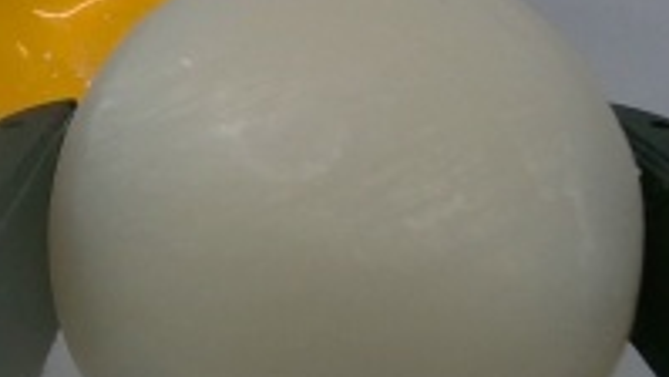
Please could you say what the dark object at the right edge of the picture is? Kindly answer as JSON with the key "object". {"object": "gripper finger"}
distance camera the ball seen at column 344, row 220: about 0.067 meters
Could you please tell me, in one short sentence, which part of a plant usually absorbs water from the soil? A plant's roots usually absorb water from the soil.
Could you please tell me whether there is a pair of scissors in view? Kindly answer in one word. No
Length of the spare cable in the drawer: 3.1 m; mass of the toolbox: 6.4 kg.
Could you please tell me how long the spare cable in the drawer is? The spare cable in the drawer is 3.1 m long.
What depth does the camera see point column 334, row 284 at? about 0.067 meters
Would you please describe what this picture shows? A large, smooth, cream-white rounded object fills most of the view between two dark gripper fingers, with a shiny orange-yellow surface at the top left and a pale grey background.
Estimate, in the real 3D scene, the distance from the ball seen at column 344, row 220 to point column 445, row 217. about 0.009 meters
